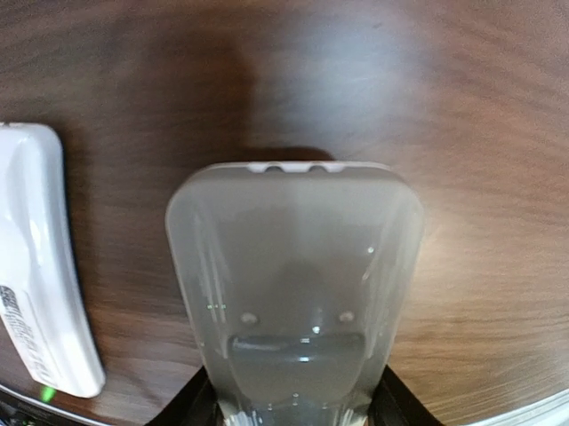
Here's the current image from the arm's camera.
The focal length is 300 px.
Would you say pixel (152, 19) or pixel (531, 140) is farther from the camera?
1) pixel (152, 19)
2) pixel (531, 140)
2
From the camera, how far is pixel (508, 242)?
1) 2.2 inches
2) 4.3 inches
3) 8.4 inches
2
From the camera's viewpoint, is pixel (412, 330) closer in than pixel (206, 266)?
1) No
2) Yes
1
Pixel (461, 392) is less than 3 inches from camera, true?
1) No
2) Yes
1
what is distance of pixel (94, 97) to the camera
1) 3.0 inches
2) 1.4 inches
1
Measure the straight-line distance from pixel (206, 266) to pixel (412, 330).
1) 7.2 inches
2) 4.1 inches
2
